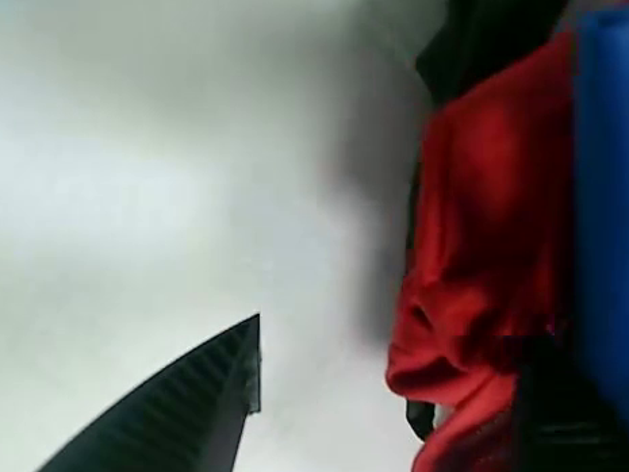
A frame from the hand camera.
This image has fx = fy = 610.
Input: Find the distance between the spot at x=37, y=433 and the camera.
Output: 17.6 centimetres
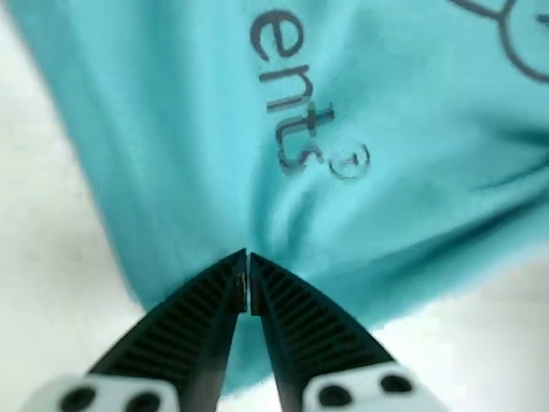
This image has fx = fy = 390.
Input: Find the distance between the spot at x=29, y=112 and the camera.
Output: 12.8 centimetres
